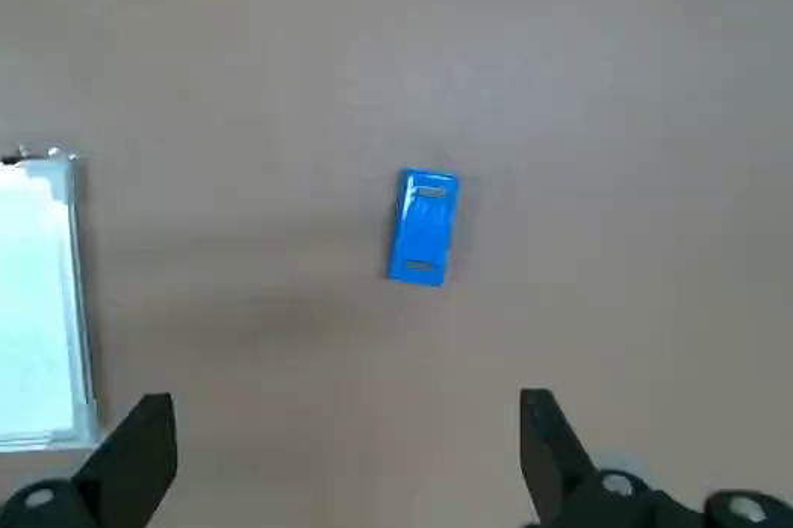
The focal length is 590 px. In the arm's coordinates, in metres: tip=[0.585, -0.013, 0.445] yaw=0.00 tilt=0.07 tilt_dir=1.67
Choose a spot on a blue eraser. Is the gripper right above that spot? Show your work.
Blue eraser: pixel (429, 194)
Where the gripper would land: (381, 221)
Error right in the picture ≈ 0.047 m
Error up in the picture ≈ 0.029 m
Picture right, in the arm's axes = (cos(yaw), sin(yaw)) = (cos(0.00), sin(0.00)) = (1.000, 0.000)
Picture up, in the arm's axes = (-sin(yaw), cos(yaw)) = (0.000, 1.000)
Move = error right × picture right + error up × picture up = 0.047 × (1.000, 0.000) + 0.029 × (0.000, 1.000) = (0.047, 0.029) m
New position = tip + move = (0.585, -0.013) + (0.047, 0.029) = (0.632, 0.016) m
Length of the move = √(0.047² + 0.029²) = 0.055 m
Lined up (within 0.02 m)? 0.055 ≥ 0.02, so no
